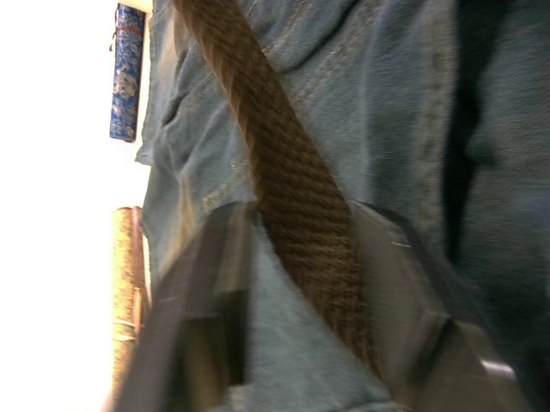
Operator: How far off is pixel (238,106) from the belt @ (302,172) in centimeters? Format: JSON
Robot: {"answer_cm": 2.8}
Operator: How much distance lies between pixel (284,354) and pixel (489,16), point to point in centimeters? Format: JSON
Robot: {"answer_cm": 15.7}
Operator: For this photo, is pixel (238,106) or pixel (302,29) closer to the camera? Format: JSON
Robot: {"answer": "pixel (238,106)"}
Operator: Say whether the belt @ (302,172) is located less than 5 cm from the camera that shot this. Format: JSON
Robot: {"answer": false}
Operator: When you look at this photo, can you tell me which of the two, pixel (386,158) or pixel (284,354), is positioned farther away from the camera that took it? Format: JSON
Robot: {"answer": "pixel (284,354)"}
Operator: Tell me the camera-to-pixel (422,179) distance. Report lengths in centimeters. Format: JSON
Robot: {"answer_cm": 10.8}
